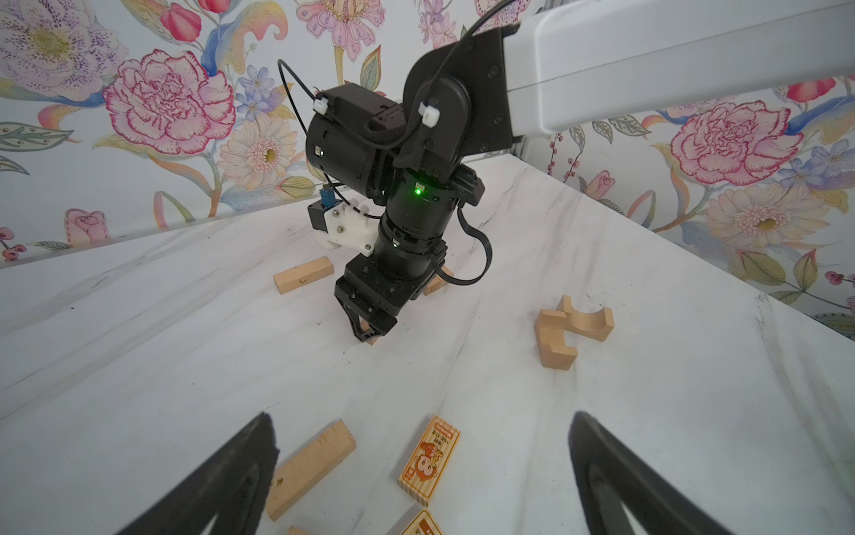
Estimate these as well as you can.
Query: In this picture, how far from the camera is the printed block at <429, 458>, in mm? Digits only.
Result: 257
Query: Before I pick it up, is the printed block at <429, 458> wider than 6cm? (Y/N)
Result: N
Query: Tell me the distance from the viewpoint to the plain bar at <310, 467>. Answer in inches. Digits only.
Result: 9.7
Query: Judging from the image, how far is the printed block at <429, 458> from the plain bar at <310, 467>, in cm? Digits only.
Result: 9.9
